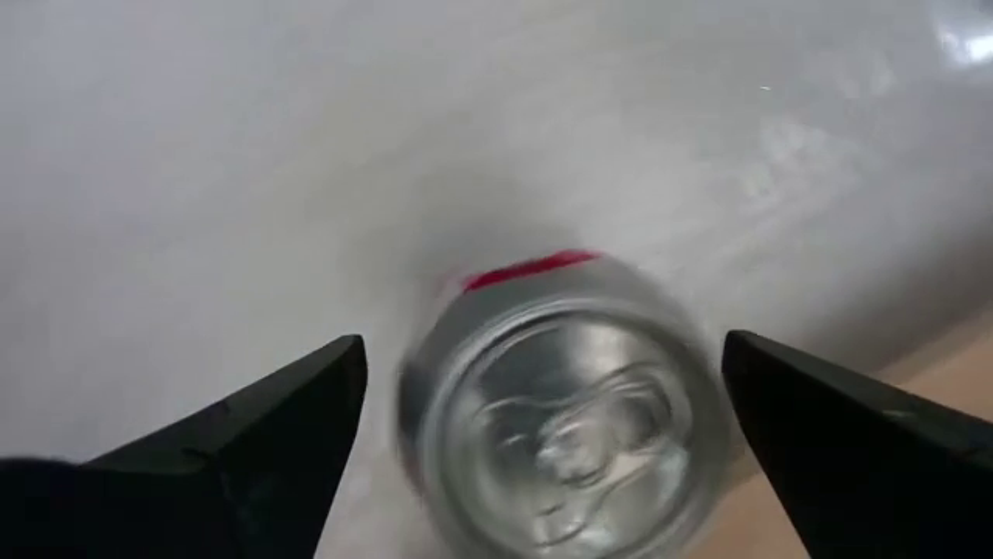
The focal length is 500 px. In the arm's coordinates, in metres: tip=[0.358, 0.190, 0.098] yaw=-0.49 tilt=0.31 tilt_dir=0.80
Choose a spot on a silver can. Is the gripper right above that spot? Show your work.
Silver can: pixel (563, 412)
Spot straight below the gripper: (540, 366)
Offset right in the image ≈ -0.001 m
Offset up in the image ≈ -0.003 m
Image right, in the arm's axes = (cos(yaw), sin(yaw)) = (cos(-0.49), sin(-0.49)) = (0.882, -0.471)
Image up, in the arm's axes = (-sin(yaw), cos(yaw)) = (0.471, 0.882)
Move = offset right × image right + offset up × image up = -0.001 × (0.882, -0.471) + (-0.003) × (0.471, 0.882) = (-0.002, -0.002) m
Target = tip + move = (0.358, 0.190) + (-0.002, -0.002) = (0.356, 0.188) m
Distance to move = √((-0.002)² + (-0.002)²) = 0.003 m
Lined up (within 0.02 m)? 0.003 < 0.02, so yes
